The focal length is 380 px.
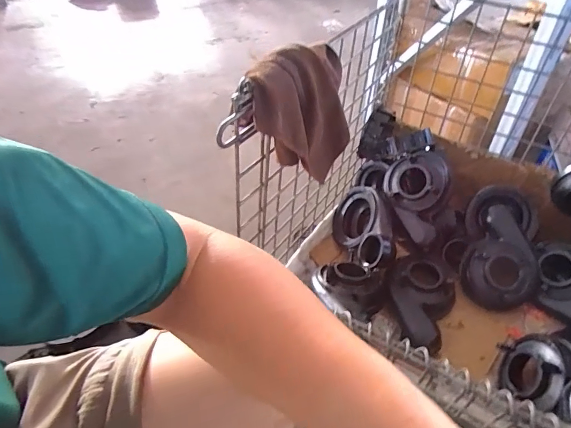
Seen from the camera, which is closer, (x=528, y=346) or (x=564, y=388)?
(x=564, y=388)

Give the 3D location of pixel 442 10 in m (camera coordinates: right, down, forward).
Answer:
(0.530, -0.688, 1.223)

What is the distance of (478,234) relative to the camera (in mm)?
780

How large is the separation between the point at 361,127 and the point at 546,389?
578 millimetres

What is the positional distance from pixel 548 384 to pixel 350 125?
0.556 metres

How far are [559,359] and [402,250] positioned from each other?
1.228ft

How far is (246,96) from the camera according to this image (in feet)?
1.300

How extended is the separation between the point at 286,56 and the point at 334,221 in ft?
1.703

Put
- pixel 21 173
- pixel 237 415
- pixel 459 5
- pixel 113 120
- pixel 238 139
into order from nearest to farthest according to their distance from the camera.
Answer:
pixel 21 173 → pixel 237 415 → pixel 238 139 → pixel 459 5 → pixel 113 120

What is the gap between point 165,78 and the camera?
6.376ft

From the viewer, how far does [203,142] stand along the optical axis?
163.1cm

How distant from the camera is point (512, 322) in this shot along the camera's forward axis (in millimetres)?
712

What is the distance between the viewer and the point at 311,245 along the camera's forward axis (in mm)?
847

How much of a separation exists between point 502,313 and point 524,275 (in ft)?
0.304

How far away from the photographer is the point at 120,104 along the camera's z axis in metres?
1.751

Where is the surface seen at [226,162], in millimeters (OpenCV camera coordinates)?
(-241, -217, 1609)

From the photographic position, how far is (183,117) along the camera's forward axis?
5.481ft

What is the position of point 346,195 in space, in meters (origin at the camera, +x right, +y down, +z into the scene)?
(0.148, -0.045, 0.893)

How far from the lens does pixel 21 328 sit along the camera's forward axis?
0.742 ft

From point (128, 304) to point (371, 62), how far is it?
0.616 meters

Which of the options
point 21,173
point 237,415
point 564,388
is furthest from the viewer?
point 564,388

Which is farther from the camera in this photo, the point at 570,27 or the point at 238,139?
the point at 570,27

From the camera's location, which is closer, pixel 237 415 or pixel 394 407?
pixel 394 407
